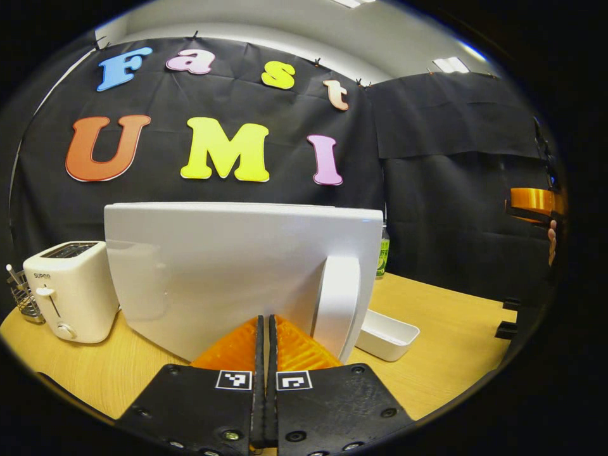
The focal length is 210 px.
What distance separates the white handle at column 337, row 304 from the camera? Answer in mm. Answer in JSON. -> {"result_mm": 113}
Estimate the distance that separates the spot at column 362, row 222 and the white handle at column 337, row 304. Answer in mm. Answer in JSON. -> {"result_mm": 63}
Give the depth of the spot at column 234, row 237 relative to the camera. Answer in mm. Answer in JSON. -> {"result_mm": 136}
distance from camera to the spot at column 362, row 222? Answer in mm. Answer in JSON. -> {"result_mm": 136}
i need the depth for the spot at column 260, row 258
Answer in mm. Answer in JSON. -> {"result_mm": 138}
